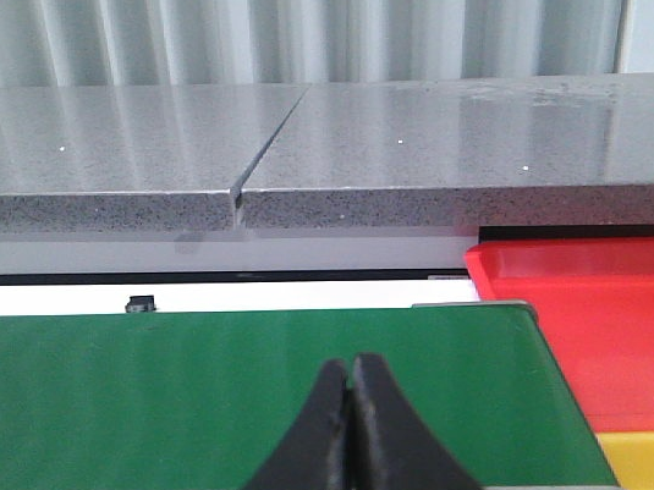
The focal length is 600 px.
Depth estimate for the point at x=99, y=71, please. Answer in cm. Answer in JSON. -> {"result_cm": 104.8}
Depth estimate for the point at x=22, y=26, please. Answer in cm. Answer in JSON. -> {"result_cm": 103.0}
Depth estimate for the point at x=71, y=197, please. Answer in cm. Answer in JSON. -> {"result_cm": 54.0}
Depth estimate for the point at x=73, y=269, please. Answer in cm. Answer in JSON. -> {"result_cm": 58.6}
